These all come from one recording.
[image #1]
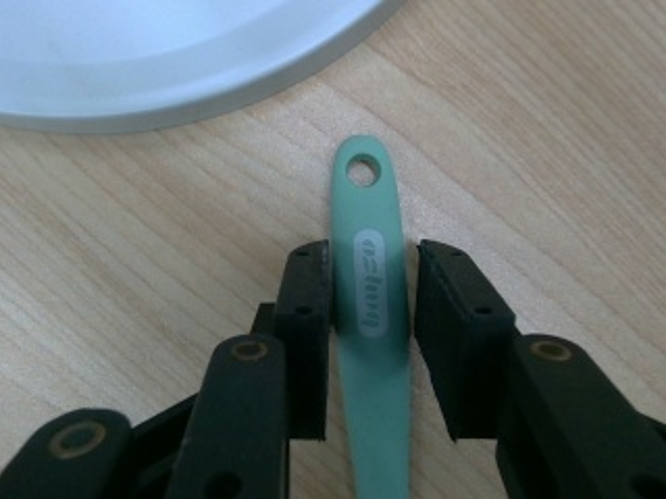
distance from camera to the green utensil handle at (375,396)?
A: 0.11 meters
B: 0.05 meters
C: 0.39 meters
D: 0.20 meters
A
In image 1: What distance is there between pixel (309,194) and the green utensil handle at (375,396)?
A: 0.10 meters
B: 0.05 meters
B
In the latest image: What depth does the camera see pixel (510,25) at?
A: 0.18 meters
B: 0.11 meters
B
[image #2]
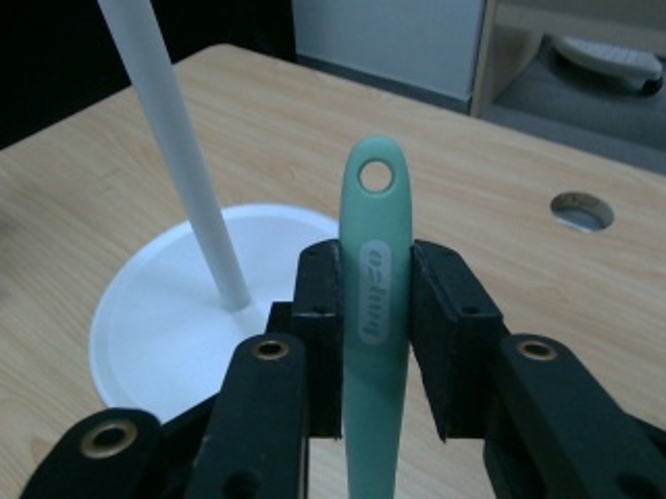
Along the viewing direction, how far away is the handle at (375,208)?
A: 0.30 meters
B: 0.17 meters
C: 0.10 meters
C
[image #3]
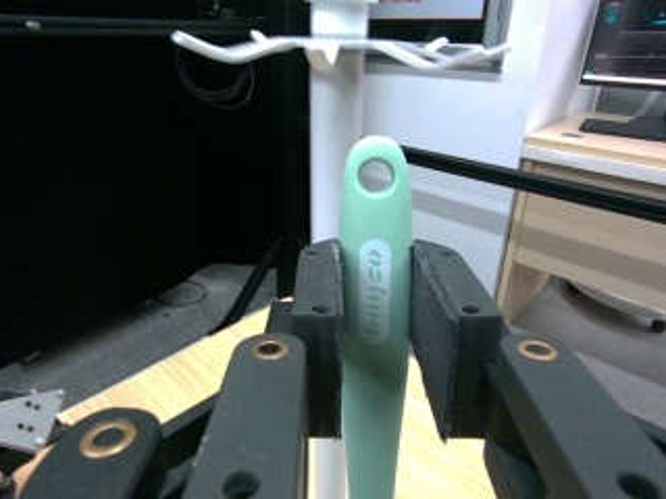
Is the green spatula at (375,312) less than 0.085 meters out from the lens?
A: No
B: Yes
A
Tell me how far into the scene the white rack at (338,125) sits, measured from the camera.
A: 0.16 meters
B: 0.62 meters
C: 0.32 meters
A
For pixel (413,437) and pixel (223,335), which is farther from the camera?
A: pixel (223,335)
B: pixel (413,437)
A
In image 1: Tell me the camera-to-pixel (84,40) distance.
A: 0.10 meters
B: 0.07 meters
A
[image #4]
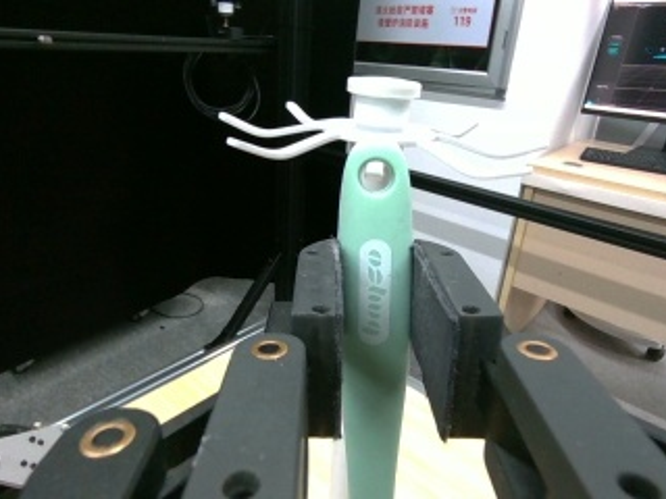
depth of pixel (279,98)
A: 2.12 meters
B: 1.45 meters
B
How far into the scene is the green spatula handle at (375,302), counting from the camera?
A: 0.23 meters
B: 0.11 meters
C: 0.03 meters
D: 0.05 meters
B
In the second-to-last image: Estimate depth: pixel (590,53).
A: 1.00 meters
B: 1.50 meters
B
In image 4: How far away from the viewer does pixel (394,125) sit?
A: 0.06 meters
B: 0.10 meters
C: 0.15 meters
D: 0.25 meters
C
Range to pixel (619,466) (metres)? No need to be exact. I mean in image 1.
0.05 meters
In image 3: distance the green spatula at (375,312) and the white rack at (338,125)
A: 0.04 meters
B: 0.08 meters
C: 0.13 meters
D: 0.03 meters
B
